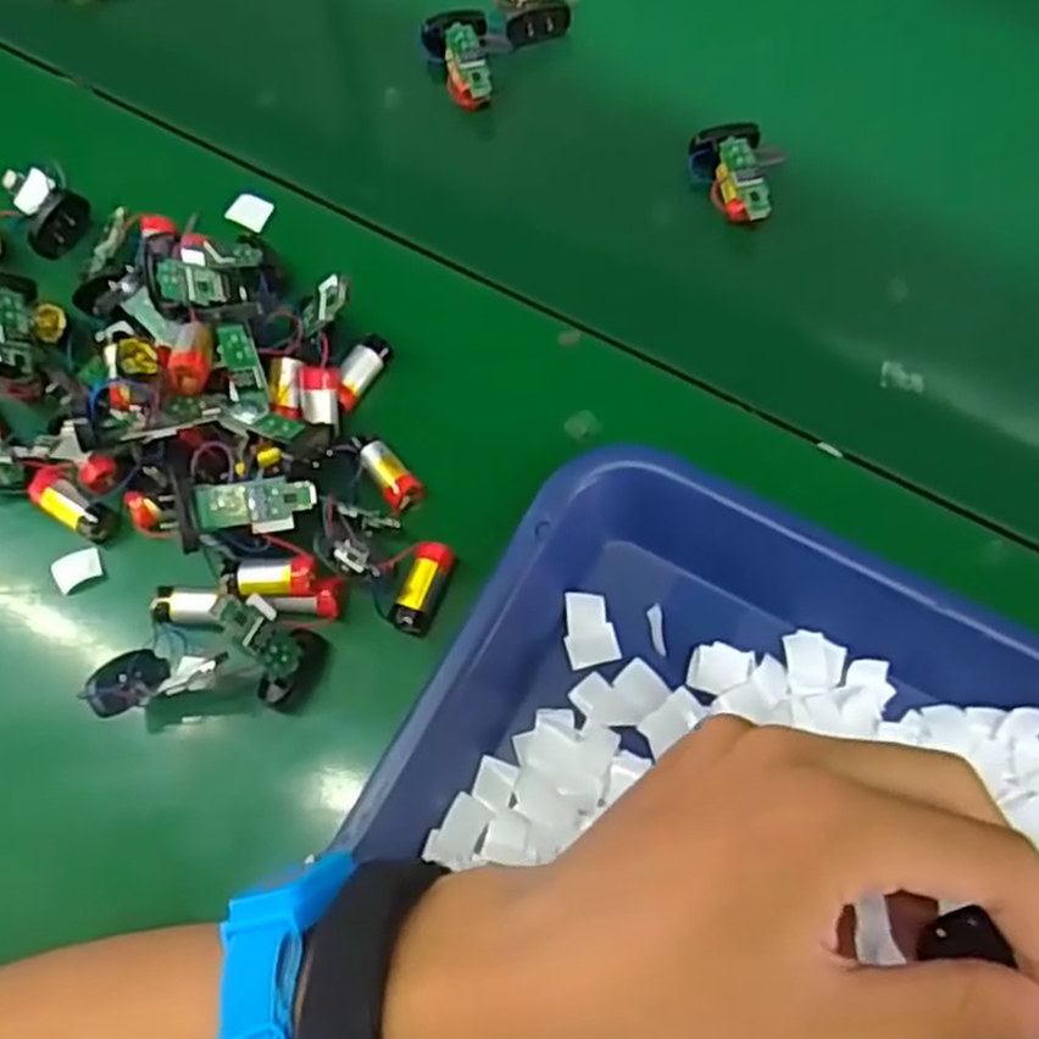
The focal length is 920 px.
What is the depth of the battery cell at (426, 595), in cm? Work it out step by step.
Opposite edges: (440, 542), (406, 633)
Real size: about 4.0 cm
Size in the image = sqrt((440 - 406)^2 + (633 - 542)^2) = 97 px
Distance from the camera = focal length * real size / size in the image = 920 * 4.0 / 97 = 37.9 cm
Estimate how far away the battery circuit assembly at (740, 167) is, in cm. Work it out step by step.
Opposite edges: (736, 122), (736, 224)
Real size: about 4.8 cm
Size in the image = 224 - 122 = 102 px
Distance from the camera = focal length * real size / size in the image = 920 * 4.8 / 102 = 43.3 cm
